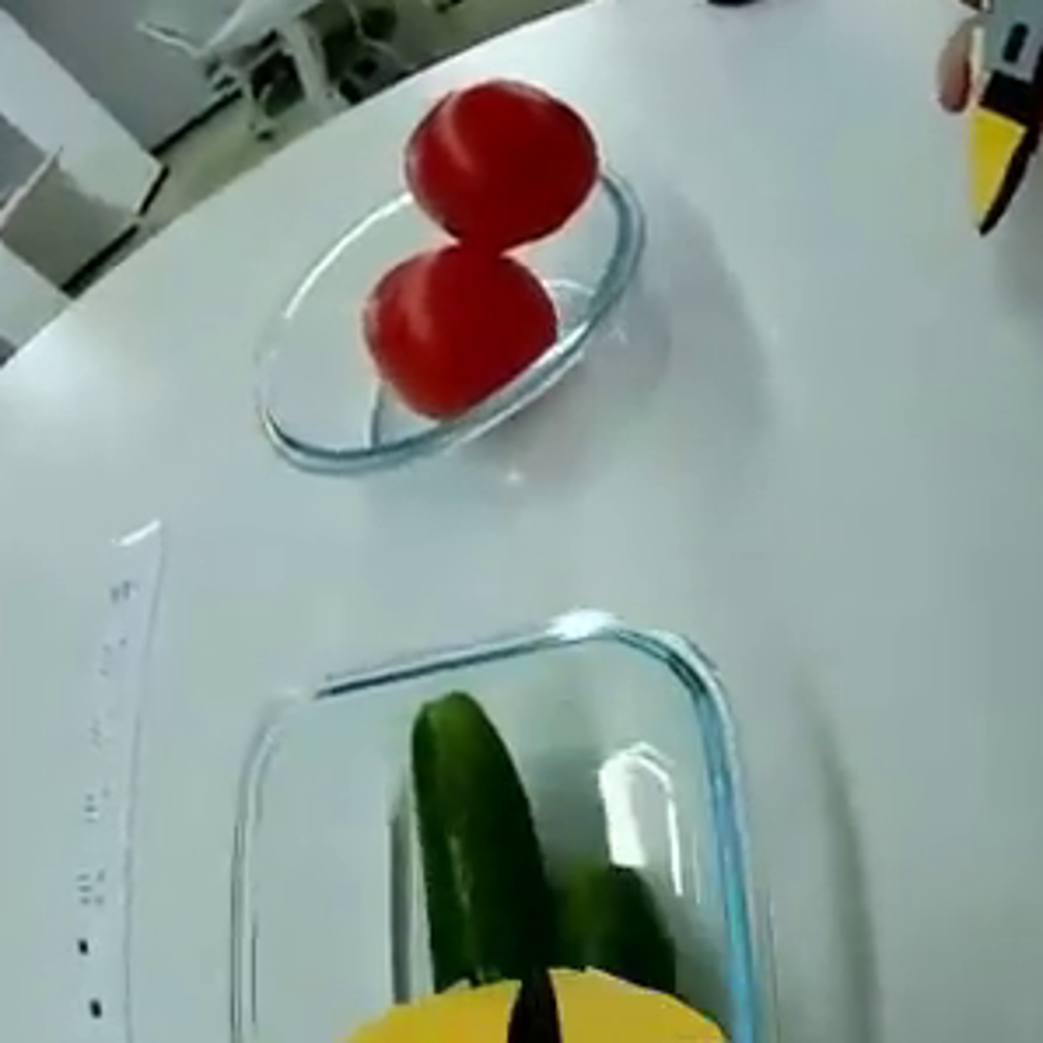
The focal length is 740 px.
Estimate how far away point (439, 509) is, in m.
0.298
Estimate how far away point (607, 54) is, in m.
0.418
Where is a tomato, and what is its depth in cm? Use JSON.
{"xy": [502, 162], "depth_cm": 21.8}
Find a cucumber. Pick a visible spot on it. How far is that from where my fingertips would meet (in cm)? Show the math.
Where the fingertips would meet: pixel (517, 897), depth ≈ 12.4 cm
Cucumber: pixel (488, 897), depth ≈ 16.4 cm
Forward = object depth − fingertip depth = 16.4 − 12.4 = 4.0 cm
Right of the fingertips ≈ -0.8 cm
Down from the fingertips ≈ 1.6 cm
Distance = √(forward² + right² + down²) = √(4.0² + (-0.8)² + 1.6²) = 4.4 cm
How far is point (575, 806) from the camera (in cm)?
22.5
